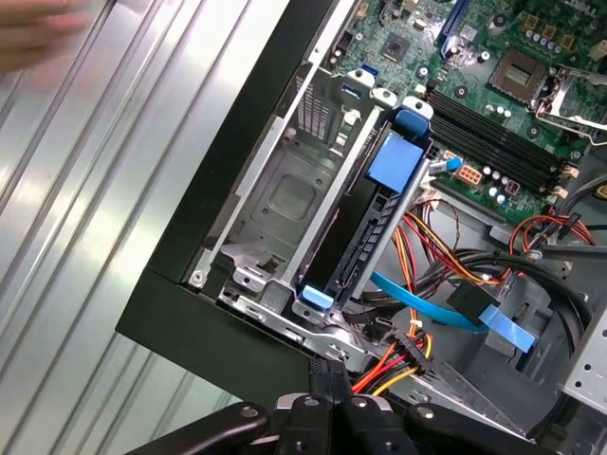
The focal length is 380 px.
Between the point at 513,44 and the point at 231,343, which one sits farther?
the point at 513,44

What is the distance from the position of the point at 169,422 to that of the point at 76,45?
38.0 cm

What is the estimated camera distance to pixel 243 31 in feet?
1.19

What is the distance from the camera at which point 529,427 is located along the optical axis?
0.809 feet

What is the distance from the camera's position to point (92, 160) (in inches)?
14.28

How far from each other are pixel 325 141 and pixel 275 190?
6.6cm

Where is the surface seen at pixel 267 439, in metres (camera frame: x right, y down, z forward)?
(-0.010, 0.057, 0.102)

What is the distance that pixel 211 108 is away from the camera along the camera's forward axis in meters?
0.36

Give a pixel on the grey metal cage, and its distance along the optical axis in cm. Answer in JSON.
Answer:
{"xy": [285, 190], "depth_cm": 35.8}

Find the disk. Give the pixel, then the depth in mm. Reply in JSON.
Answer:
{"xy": [371, 227], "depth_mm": 205}

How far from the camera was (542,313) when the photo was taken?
0.35 meters

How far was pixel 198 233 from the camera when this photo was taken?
0.605 ft

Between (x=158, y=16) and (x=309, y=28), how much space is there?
254 mm

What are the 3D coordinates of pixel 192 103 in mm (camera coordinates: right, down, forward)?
(-108, -125, 363)

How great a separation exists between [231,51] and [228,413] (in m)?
0.35

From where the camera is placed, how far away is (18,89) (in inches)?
14.23

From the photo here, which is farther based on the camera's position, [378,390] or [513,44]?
[513,44]

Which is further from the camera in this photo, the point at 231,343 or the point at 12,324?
the point at 12,324

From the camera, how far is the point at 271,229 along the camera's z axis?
0.36 metres
